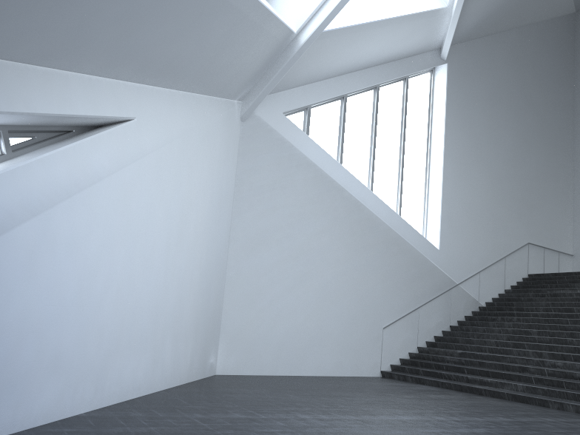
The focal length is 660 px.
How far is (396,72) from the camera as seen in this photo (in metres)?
18.6

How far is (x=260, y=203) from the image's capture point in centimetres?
1497

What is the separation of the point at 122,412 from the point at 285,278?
793cm

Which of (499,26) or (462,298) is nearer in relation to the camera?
(462,298)

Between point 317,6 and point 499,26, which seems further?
point 499,26

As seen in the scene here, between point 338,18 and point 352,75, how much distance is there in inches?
112

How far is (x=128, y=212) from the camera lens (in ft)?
27.3

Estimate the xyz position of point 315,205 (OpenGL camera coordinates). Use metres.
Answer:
(0.63, 0.30, -16.13)

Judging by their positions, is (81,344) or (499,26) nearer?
(81,344)

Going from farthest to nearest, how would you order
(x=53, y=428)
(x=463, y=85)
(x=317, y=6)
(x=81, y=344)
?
(x=463, y=85) → (x=317, y=6) → (x=81, y=344) → (x=53, y=428)

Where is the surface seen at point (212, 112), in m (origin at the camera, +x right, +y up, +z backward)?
(-1.44, 1.96, -12.31)

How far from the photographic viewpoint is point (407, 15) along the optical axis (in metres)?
16.1

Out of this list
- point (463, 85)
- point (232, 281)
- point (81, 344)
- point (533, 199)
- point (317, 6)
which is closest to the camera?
point (81, 344)

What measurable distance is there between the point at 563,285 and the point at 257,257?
1047 cm

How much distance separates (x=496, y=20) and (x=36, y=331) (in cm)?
1886

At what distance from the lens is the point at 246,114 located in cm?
1463

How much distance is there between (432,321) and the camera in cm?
1888

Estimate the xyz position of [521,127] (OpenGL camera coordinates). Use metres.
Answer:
(8.21, 3.19, -23.03)

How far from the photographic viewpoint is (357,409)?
31.6ft

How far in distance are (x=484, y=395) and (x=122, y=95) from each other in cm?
975

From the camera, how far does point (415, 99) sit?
20062 millimetres

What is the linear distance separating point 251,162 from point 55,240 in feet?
28.5

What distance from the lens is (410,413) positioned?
958cm
